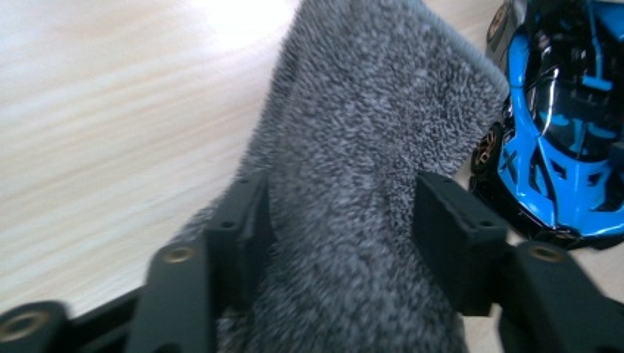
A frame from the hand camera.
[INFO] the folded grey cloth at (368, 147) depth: 10.5 cm
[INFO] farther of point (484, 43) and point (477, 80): Point (484, 43)
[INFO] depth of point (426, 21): 10.5 cm
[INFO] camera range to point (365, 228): 9.3 cm
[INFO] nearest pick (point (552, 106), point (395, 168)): Point (395, 168)
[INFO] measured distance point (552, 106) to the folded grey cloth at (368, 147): 9.3 cm
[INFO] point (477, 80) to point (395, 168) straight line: 4.2 cm
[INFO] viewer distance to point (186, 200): 13.6 cm
